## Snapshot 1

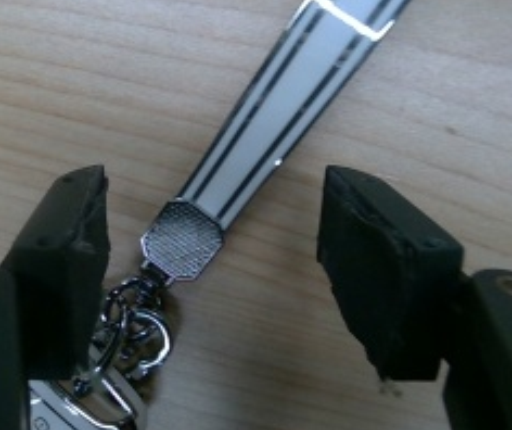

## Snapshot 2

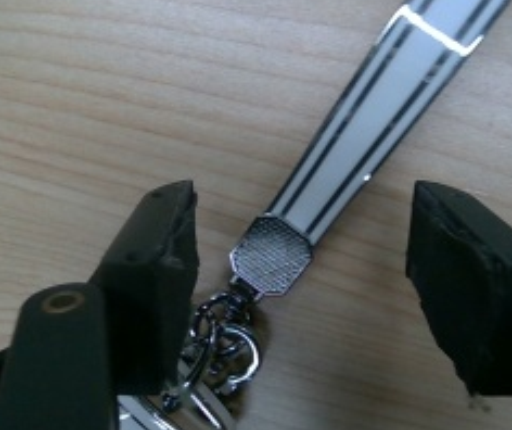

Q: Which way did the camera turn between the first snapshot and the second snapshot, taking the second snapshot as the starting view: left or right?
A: right
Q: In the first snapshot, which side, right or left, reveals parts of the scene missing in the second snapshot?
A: right
